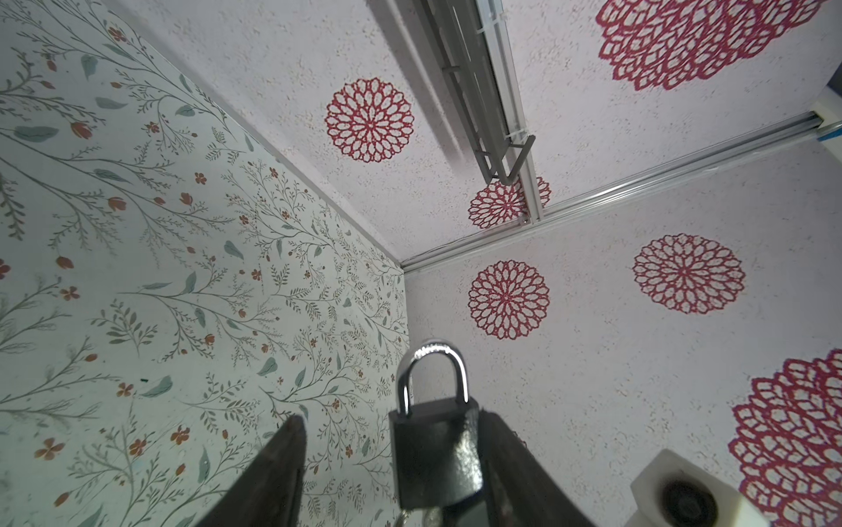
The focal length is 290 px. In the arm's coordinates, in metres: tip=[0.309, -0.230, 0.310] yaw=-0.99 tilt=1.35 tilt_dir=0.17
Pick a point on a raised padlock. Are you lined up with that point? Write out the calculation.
Raised padlock: at (436, 452)
Going straight down, the gripper lands at: (394, 431)
Gap right in the picture ~ 0.014 m
Gap up in the picture ~ -0.004 m
Picture right, in the arm's axes = (cos(yaw), sin(yaw)) = (cos(-0.99), sin(-0.99)) = (0.549, -0.836)
Picture up, in the arm's axes = (-sin(yaw), cos(yaw)) = (0.836, 0.549)
Move = gap right * picture right + gap up * picture up = 0.014 * (0.549, -0.836) + (-0.004) * (0.836, 0.549) = (0.004, -0.014) m
New position = tip + move = (0.309, -0.230) + (0.004, -0.014) = (0.313, -0.244) m
Distance to move = sqrt(0.004**2 + (-0.014)**2) = 0.015 m
Lined up (within 0.02 m)? 0.015 < 0.02, so yes
